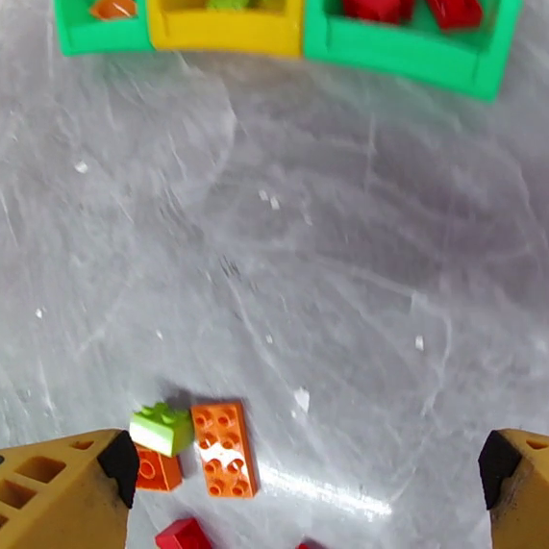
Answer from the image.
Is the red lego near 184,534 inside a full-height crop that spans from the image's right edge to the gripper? no
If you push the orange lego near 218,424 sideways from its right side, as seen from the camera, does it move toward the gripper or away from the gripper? away from the gripper
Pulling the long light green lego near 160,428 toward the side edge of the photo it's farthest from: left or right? right
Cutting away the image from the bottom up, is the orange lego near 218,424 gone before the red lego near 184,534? no
